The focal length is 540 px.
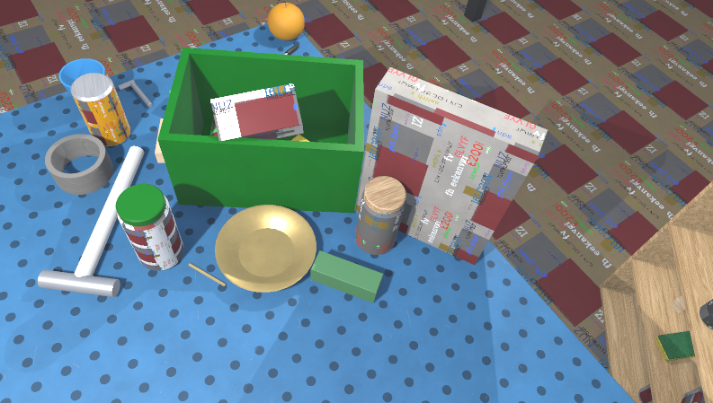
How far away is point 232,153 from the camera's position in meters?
0.806

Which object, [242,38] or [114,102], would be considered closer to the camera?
[114,102]

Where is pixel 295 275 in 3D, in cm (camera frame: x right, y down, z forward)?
(-9.6, 11.6, 84.9)

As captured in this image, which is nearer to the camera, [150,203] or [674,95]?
[150,203]

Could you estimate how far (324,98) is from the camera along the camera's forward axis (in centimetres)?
97.1

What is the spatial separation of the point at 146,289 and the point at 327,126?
1.435 ft

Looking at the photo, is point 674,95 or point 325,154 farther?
point 674,95

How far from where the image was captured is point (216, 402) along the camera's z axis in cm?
74.8

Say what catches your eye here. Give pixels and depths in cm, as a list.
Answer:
- jar [150,226]: 74.6 cm
- hammer [96,241]: 84.1 cm
- can [101,108]: 89.6 cm
- plate [265,248]: 88.5 cm

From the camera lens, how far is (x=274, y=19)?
1.124 m

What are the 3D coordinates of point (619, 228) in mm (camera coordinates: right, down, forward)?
(1004, 103, 2060)

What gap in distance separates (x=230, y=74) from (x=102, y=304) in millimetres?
424

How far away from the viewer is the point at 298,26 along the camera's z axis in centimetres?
113.8

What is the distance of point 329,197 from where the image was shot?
0.904 metres

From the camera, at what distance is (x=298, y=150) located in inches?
31.52

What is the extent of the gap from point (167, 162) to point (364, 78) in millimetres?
1672

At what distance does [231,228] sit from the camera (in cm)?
88.5

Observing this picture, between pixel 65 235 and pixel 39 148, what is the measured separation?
0.198m
